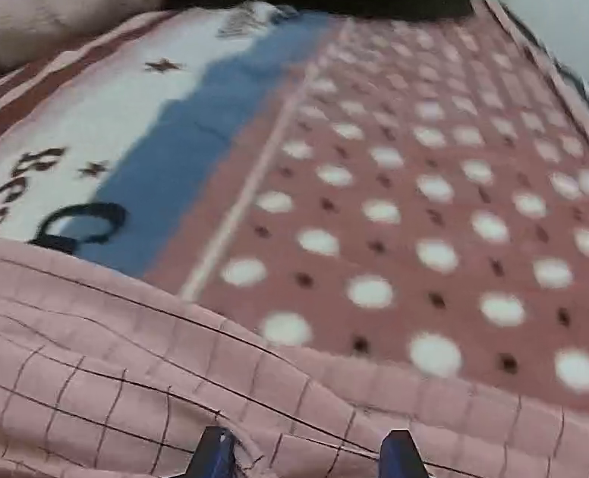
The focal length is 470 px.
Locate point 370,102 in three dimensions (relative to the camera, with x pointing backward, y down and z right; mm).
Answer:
(-363, -111, 59)

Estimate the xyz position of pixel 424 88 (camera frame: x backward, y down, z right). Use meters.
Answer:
(-0.395, -0.139, 0.114)

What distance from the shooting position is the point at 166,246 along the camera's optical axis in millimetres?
232

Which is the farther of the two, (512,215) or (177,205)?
(177,205)

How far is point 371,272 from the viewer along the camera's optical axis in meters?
0.20

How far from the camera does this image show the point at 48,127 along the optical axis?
15.58 inches

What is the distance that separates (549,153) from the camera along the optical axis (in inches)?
11.72

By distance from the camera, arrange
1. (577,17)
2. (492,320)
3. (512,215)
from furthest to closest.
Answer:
1. (577,17)
2. (512,215)
3. (492,320)

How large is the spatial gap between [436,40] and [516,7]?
1.96 metres

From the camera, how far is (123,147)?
334 mm

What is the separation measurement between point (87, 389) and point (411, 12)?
681 millimetres

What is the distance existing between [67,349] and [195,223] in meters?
0.12

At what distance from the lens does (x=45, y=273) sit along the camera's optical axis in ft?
0.56

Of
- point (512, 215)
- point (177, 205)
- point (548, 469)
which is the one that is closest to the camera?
point (548, 469)

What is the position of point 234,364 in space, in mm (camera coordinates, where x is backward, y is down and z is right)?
(-139, 38, -19)

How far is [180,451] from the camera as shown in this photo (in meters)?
0.12

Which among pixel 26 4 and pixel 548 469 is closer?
pixel 548 469

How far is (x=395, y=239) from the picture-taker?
221 mm

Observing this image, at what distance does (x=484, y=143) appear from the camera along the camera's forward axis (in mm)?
304

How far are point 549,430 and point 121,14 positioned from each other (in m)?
0.96

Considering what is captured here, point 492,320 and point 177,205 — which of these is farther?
point 177,205

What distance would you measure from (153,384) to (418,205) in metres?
0.17
